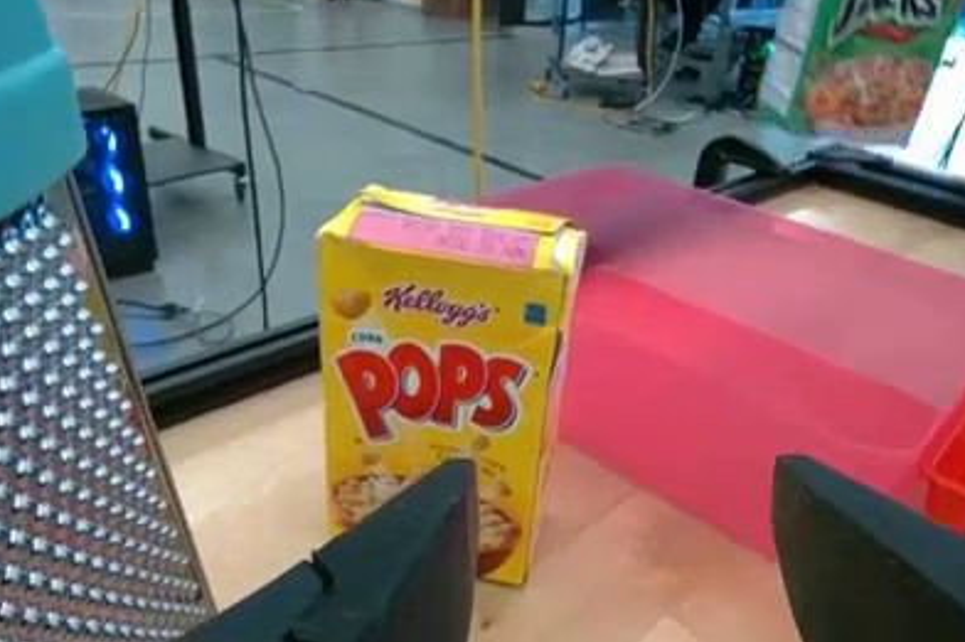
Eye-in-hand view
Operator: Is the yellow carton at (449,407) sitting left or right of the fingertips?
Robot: left
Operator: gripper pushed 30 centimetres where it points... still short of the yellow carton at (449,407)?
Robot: no
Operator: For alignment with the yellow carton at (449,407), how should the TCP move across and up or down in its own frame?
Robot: 4.1 centimetres left, then 4.9 centimetres down
